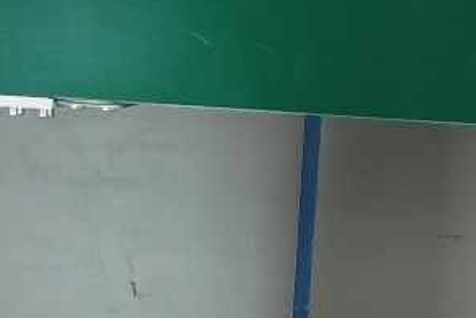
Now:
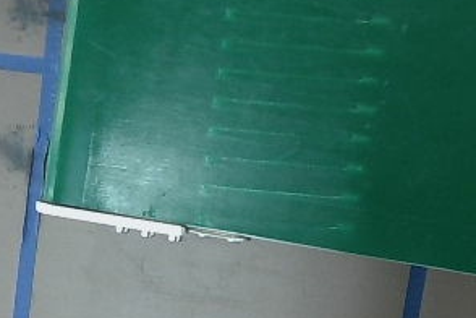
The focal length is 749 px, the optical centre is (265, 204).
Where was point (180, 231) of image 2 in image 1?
[50, 103]
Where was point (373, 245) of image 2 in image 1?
[254, 96]
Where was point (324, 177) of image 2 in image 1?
[195, 29]
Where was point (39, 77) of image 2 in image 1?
out of view
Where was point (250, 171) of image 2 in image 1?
[115, 30]
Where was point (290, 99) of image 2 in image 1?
out of view
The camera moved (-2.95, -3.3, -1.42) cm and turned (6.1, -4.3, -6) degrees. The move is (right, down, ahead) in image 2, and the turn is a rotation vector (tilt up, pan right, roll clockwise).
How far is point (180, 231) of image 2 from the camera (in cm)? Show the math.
Same point in image 1: (50, 103)
Lens distortion: small
Corrected for the turn = (50, 103) rotated by (-6.1, 4.3, 6) degrees = (119, 166)
Disparity in y = 166 - 231 = -65 px
Pixels from centre = 166 - 204 = -38 px
Depth = (focal length × move down - pixels from centre × move ahead) / disparity = (749 × (-3.3) - (-38) × (-1.42)) / (-65) = (-2471.7 - 53.96) / (-65) = -2525.66 / (-65) = 38.9 cm
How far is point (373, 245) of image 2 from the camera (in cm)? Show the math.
Same point in image 1: (254, 96)
Lens distortion: small
Corrected for the turn = (254, 96) rotated by (-6.1, 4.3, 6) degrees = (317, 179)
Disparity in y = 179 - 245 = -66 px
Pixels from centre = 179 - 204 = -25 px
Depth = (focal length × move down - pixels from centre × move ahead) / disparity = (749 × (-3.3) - (-25) × (-1.42)) / (-66) = (-2471.7 - 35.5) / (-66) = -2507.2 / (-66) = 38.0 cm
